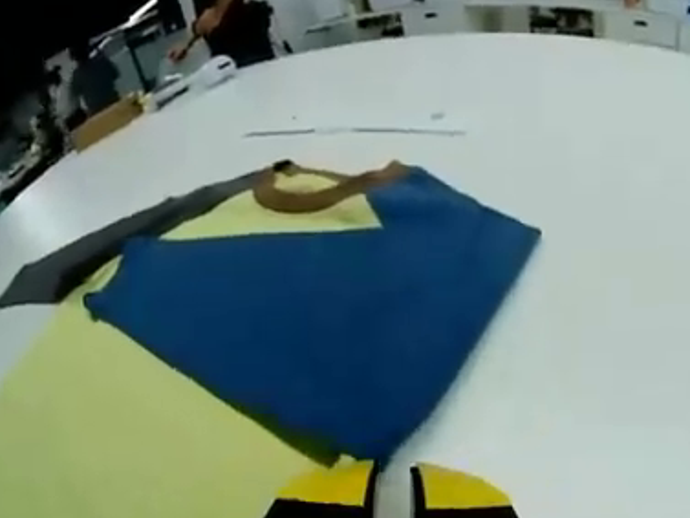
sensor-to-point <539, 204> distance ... 8.2 inches
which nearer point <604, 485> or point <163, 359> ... Point <604, 485>
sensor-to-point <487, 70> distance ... 17.9 inches
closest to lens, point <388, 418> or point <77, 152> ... Point <388, 418>
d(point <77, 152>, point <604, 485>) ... 65.8 inches
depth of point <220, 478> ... 5.4 inches
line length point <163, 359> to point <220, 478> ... 3.4 inches
